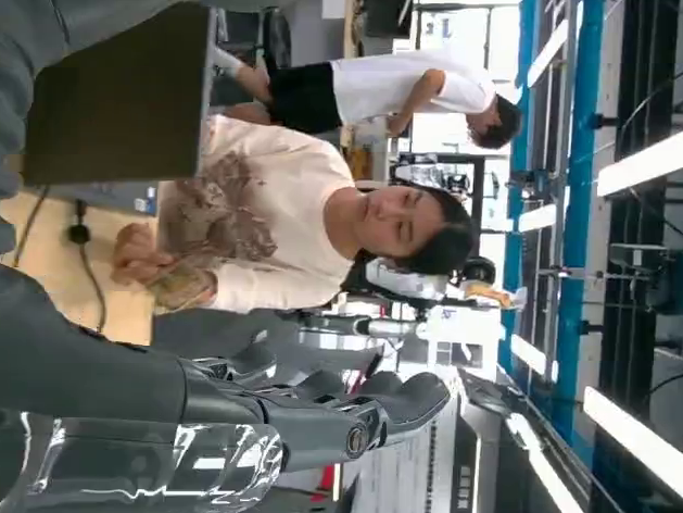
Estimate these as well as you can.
Please tell me whether the spot at (130, 73) or the spot at (380, 226) is farther from the camera. Return JSON. -> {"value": "spot at (380, 226)"}
Between the spot at (300, 228) and the spot at (679, 457), which is nearer the lens? Return JSON. -> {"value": "spot at (300, 228)"}
The spot at (671, 282) is it farther from camera than the spot at (128, 89)? Return JSON. -> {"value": true}
does the camera sit more than 180 centimetres from the spot at (328, 174)
Return JSON. -> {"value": false}
So how far is the spot at (128, 89) from the spot at (671, 282), in centimeters? Return JSON. -> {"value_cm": 227}
